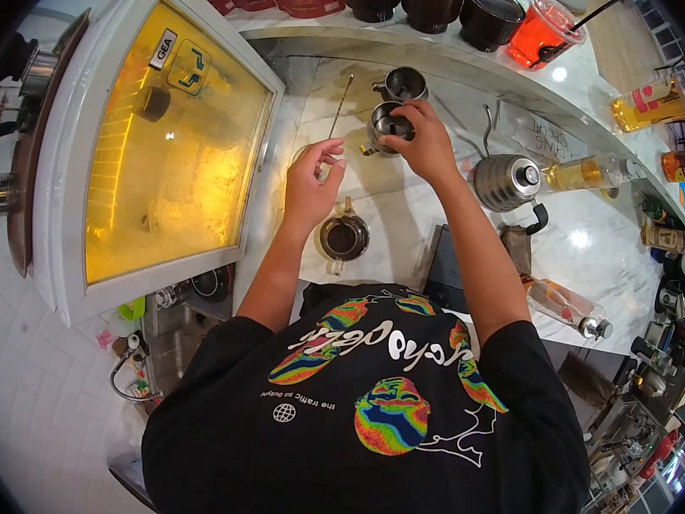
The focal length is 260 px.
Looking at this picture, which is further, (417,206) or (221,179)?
(417,206)

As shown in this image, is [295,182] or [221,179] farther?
[221,179]

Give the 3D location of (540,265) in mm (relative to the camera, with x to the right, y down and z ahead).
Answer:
(500, 17, 527)

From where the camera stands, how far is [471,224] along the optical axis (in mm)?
332

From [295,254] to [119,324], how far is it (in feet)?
2.586

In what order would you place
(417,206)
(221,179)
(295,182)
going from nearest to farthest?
(295,182) < (221,179) < (417,206)

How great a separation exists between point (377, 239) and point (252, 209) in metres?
0.299

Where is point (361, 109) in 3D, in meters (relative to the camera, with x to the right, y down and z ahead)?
(0.043, -0.341, 0.540)

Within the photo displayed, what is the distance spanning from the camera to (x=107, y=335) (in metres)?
0.616

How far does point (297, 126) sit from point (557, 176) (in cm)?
65.0

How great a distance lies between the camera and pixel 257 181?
57.6 cm

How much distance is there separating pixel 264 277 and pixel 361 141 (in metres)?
0.376

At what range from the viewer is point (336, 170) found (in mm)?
373

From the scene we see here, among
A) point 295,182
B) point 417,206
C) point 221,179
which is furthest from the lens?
point 417,206

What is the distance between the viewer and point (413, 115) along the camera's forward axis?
1.152 ft

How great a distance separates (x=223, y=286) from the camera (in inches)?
24.66

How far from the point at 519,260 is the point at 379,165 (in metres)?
0.384

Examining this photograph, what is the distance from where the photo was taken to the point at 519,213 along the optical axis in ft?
1.722

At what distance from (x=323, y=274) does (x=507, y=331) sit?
1.377ft

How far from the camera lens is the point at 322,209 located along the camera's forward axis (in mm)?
379

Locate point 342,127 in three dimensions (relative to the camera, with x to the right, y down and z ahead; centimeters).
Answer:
(-0.1, -29.8, 55.5)

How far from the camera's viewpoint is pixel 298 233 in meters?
0.380
